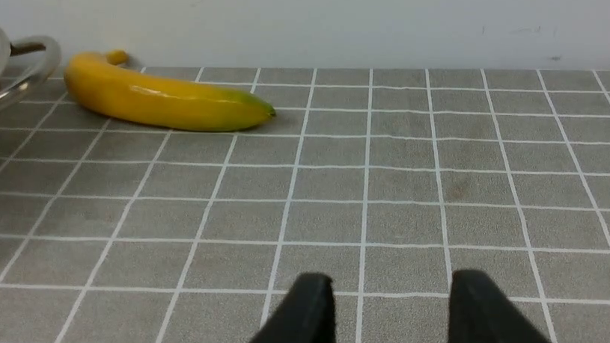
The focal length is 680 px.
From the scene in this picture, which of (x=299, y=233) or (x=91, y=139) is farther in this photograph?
(x=91, y=139)

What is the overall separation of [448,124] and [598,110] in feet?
0.398

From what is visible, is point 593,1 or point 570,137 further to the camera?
point 593,1

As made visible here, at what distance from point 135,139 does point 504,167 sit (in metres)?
0.263

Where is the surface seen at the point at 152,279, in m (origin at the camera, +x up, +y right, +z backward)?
(-0.059, -0.082, -0.382)

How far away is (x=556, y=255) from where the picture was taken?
1.237ft

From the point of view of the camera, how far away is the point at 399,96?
543 mm

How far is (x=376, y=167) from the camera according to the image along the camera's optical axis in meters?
0.461

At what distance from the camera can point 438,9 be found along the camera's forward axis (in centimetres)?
55.9

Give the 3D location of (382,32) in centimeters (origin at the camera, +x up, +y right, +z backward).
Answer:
(12.0, 6.6, -57.7)

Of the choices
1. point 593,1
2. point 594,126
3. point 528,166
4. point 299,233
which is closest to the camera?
point 299,233

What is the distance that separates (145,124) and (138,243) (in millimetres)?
137

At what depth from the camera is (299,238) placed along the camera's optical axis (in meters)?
0.404

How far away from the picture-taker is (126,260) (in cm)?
39.7

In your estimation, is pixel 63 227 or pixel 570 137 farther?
pixel 570 137

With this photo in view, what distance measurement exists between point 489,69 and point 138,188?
0.311m

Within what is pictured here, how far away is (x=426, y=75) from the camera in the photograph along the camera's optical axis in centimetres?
57.5

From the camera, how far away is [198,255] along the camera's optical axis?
39.5 cm

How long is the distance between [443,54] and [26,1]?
357 millimetres

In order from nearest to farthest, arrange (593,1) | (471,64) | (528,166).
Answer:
(528,166)
(593,1)
(471,64)

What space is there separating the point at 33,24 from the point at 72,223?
0.258 meters

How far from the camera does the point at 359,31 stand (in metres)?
0.579

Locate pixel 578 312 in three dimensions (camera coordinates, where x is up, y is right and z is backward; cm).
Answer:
(-7.3, 14.0, -34.0)
